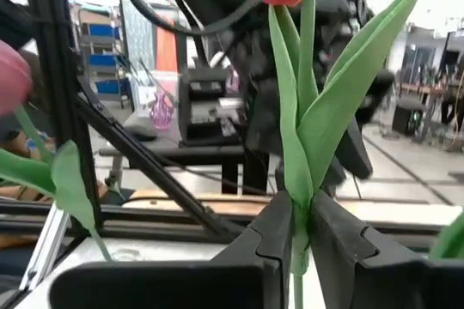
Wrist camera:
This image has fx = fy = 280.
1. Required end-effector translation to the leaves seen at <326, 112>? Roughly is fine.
Right: 1cm, up: 3cm, forward: 1cm
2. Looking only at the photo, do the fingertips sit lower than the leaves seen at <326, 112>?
Yes
